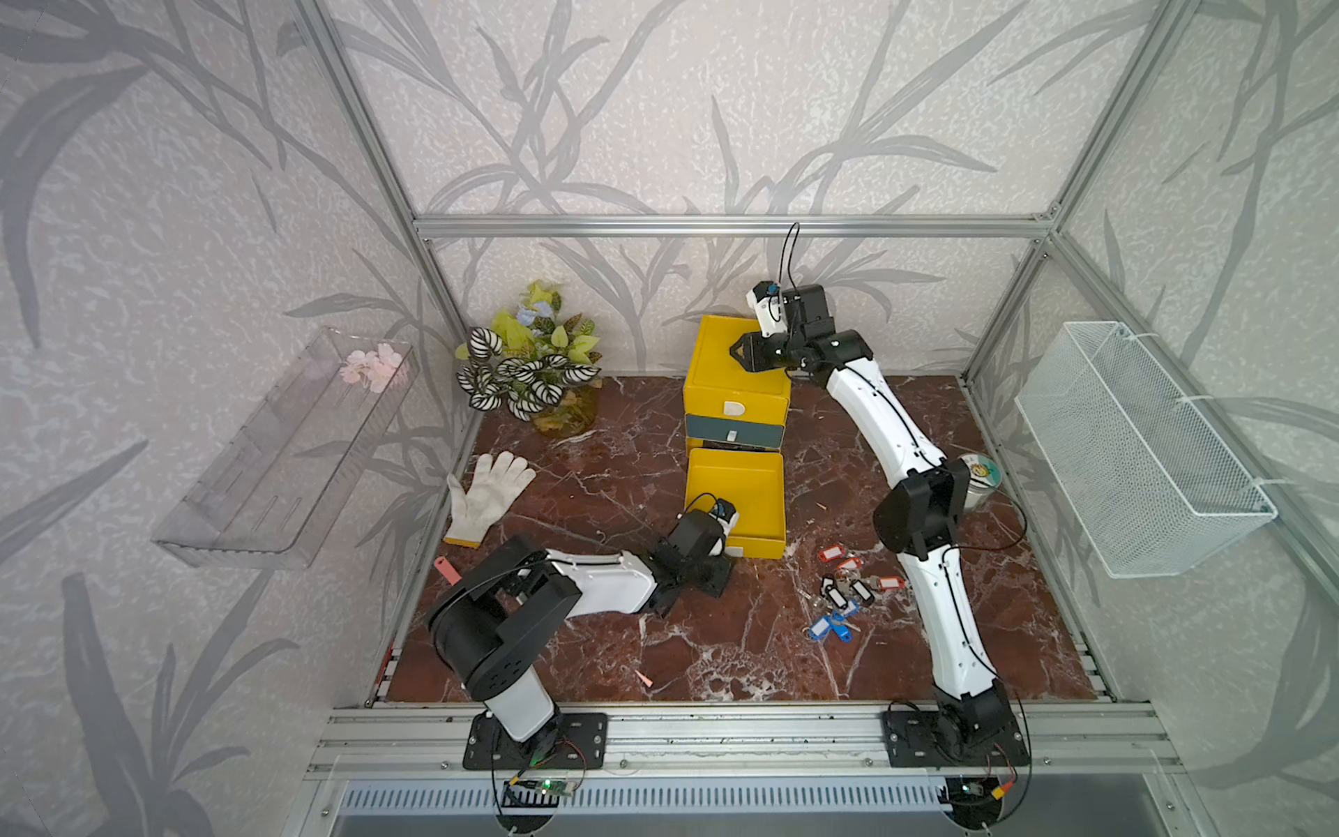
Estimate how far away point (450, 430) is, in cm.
114.8
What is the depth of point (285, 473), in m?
0.70
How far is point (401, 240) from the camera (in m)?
0.95
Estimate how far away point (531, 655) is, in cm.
48.0
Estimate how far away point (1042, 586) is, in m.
0.90
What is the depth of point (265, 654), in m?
0.67
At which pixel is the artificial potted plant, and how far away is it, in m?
(538, 363), 0.881 m
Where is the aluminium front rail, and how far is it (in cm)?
(1065, 741), 76.4 cm
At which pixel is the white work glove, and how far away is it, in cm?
(498, 481), 103.4 cm
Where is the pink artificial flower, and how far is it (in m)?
(376, 367), 0.783 m
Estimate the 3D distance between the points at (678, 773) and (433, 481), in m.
0.73
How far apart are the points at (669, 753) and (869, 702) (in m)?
0.31
